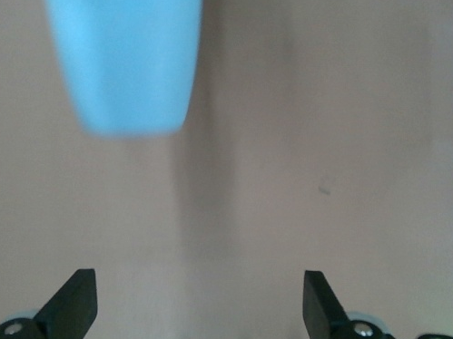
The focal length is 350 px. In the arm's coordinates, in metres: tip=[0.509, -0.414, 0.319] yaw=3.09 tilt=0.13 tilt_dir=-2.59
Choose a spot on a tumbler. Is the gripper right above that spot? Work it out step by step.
Tumbler: pixel (124, 33)
Going straight down, the gripper lands at: (190, 200)
Gap right in the picture ≈ -0.039 m
Gap up in the picture ≈ 0.136 m
Picture right, in the arm's axes = (cos(yaw), sin(yaw)) = (cos(3.09), sin(3.09)) = (-0.999, 0.052)
Picture up, in the arm's axes = (-sin(yaw), cos(yaw)) = (-0.052, -0.999)
Move = gap right × picture right + gap up × picture up = -0.039 × (-0.999, 0.052) + 0.136 × (-0.052, -0.999) = (0.032, -0.138) m
Target = tip + move = (0.509, -0.414) + (0.032, -0.138) = (0.541, -0.552) m
Length of the move = √(0.032² + (-0.138)²) = 0.142 m
Lined up (within 0.02 m)? 0.142 ≥ 0.02, so no
